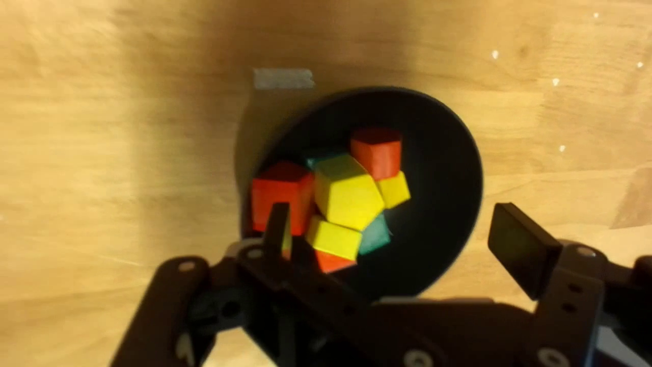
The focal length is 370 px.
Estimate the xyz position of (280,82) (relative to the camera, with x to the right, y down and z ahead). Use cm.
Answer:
(-3.2, -7.1, 25.7)

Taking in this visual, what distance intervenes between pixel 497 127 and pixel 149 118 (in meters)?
0.28

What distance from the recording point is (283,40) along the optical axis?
9.72 inches

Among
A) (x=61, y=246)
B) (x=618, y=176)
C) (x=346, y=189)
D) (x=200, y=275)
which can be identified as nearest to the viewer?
(x=200, y=275)

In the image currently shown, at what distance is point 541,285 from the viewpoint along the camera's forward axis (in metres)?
0.13

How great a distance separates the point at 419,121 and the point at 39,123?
0.782 feet

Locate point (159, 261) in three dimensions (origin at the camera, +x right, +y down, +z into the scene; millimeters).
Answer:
(-128, 58, 285)

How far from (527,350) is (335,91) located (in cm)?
22.6

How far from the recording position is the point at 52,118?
226 mm

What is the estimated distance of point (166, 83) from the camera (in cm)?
23.7

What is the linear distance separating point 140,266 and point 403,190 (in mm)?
204

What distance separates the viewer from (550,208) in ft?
1.28

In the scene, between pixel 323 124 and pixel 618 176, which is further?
pixel 618 176

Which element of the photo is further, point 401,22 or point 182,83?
point 401,22

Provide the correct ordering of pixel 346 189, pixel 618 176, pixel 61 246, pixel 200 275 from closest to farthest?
pixel 200 275 → pixel 346 189 → pixel 61 246 → pixel 618 176

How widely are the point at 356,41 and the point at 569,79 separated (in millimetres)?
203

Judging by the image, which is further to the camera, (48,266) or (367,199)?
(48,266)

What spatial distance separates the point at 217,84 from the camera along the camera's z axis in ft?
0.81

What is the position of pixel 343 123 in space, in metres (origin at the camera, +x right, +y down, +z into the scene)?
(0.011, -0.045, 0.272)

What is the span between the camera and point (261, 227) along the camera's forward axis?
9.74 inches

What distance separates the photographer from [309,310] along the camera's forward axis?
84mm

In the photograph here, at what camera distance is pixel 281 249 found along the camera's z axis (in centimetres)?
12.3

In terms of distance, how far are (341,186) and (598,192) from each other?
33.1 centimetres
